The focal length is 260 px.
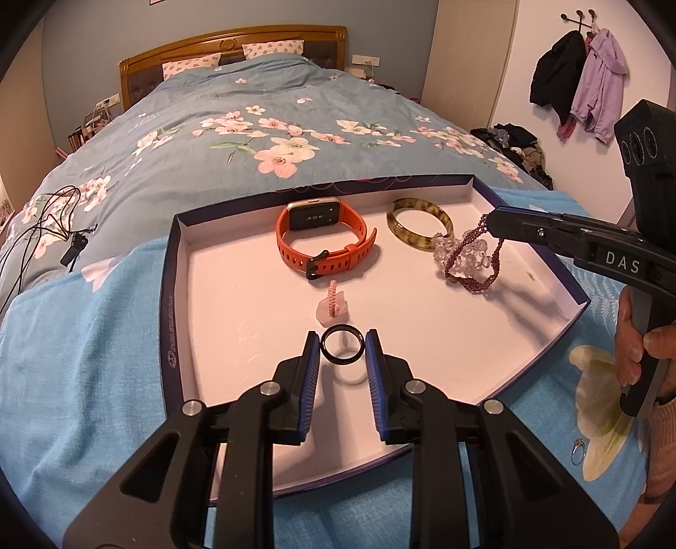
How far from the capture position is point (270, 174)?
14.48 inches

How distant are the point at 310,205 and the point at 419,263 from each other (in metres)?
0.09

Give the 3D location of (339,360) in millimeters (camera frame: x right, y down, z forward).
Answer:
(-1, 48, 136)

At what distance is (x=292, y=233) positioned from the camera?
20.1 cm

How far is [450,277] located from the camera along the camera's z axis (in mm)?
183

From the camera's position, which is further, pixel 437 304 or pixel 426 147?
pixel 426 147

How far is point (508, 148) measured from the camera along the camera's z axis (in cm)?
119.0

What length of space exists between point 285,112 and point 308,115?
73 mm

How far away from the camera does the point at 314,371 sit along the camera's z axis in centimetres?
10.2

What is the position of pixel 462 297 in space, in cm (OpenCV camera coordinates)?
(8.9, 1.8, 17.6)

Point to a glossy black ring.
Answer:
[341, 344]

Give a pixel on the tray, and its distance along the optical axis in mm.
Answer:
(211, 304), 153 mm

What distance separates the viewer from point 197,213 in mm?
172

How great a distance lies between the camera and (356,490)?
0.09 m

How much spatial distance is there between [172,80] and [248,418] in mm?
1951

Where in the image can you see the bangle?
(418,222)

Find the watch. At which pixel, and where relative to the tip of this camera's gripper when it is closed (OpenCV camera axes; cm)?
(321,241), offset (-1.5, -5.8, 6.8)

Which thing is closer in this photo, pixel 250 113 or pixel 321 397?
pixel 321 397

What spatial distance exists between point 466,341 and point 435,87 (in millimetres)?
2559

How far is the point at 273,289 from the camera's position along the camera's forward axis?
166 millimetres

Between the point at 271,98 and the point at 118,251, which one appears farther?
the point at 271,98
